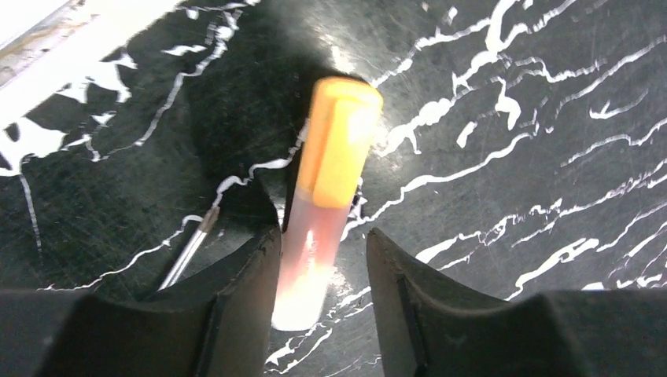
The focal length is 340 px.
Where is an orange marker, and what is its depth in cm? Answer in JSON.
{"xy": [346, 104], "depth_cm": 10.7}
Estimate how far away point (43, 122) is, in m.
0.11
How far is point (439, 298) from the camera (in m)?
0.07
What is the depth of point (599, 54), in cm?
13.9
